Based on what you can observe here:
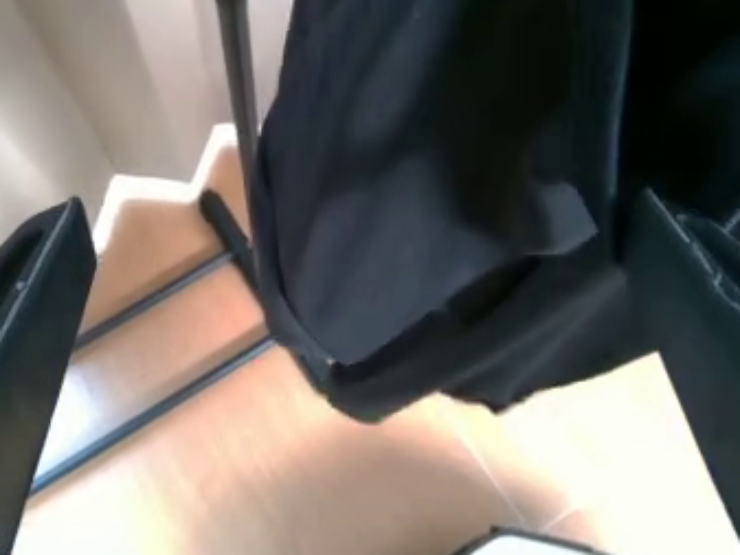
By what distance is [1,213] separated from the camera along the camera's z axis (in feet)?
3.247

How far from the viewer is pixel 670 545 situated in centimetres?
110.4

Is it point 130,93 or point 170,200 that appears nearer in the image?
point 130,93

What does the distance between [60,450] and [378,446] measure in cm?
49.8

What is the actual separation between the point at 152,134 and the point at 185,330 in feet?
1.086

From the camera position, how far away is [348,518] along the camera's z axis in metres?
1.081

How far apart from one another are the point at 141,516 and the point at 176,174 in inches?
21.82

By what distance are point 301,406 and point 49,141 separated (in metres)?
0.555

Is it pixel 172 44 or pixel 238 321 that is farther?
pixel 238 321

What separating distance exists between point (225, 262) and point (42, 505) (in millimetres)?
480

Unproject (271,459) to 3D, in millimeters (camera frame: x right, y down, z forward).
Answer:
(-156, 283, 1109)

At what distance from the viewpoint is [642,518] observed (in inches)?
43.96

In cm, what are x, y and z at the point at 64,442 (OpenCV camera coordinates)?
(-48.0, 25.9, 108.4)

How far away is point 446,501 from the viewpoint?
1.104 meters

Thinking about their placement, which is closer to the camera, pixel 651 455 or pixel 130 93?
pixel 130 93

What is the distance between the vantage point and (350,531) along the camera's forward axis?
1074 millimetres

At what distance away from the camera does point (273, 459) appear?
43.66 inches

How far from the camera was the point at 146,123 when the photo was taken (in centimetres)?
101.4

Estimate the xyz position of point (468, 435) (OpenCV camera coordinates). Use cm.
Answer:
(15.2, 24.8, 114.8)

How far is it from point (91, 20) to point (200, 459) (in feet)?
2.184

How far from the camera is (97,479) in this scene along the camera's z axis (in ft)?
3.530
